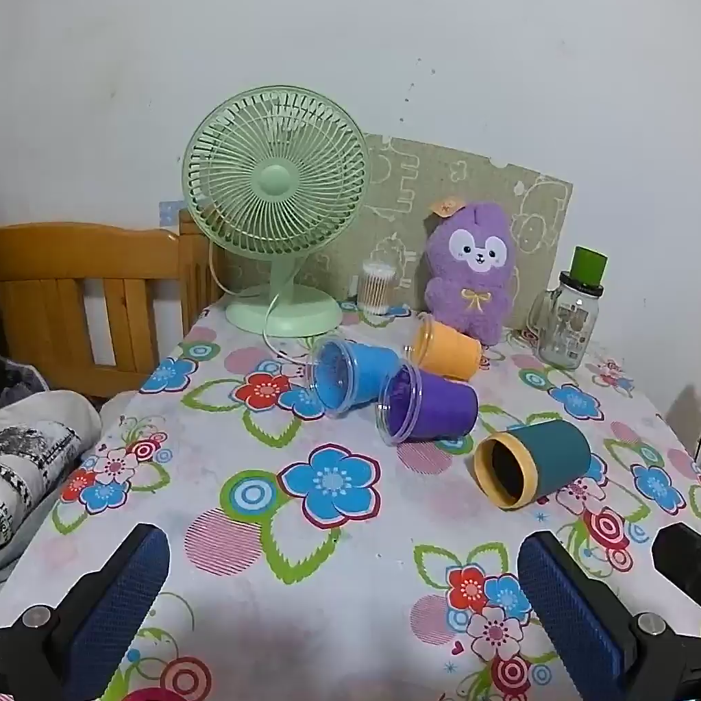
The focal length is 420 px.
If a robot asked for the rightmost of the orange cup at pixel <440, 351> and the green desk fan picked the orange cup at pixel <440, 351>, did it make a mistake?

no

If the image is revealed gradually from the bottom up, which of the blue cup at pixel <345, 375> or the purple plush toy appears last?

the purple plush toy

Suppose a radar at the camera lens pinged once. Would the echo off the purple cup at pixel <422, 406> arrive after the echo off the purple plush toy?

no

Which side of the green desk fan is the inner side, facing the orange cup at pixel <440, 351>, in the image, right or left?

right

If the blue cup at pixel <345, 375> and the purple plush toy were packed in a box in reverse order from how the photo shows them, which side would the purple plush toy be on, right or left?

left

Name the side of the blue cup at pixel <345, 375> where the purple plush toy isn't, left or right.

left

